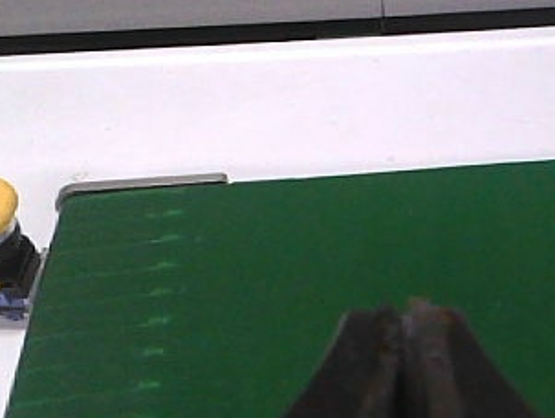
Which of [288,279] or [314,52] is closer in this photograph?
[288,279]

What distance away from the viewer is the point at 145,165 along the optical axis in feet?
1.77

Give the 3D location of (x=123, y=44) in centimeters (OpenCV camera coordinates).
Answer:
(-10.2, -11.0, 61.9)

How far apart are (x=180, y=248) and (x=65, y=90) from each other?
9.00 inches

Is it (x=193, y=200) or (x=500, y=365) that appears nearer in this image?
(x=500, y=365)

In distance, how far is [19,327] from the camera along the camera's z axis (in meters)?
0.48

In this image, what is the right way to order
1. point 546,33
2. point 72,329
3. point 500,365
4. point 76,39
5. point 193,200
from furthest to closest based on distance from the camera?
point 76,39 > point 546,33 > point 193,200 > point 72,329 > point 500,365

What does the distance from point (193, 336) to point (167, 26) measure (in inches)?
11.53

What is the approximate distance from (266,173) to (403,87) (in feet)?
0.35

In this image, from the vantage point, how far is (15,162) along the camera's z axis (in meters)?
0.56

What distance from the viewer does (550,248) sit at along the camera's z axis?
377mm

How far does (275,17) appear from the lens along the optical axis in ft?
1.96

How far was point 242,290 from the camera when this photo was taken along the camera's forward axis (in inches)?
15.24

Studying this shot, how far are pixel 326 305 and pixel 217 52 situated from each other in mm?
278

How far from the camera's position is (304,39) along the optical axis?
1.984ft

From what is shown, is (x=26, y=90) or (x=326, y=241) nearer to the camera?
(x=326, y=241)

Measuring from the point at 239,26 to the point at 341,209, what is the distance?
0.24 meters

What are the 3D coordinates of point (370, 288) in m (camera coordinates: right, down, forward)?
(0.039, 0.034, 0.378)

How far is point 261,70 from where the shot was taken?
0.59 m

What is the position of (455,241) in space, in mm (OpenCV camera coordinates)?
(77, 14, 388)

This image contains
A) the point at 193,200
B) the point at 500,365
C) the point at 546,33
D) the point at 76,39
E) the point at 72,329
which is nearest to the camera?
the point at 500,365

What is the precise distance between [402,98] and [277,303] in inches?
8.57

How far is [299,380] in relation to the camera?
35.3cm
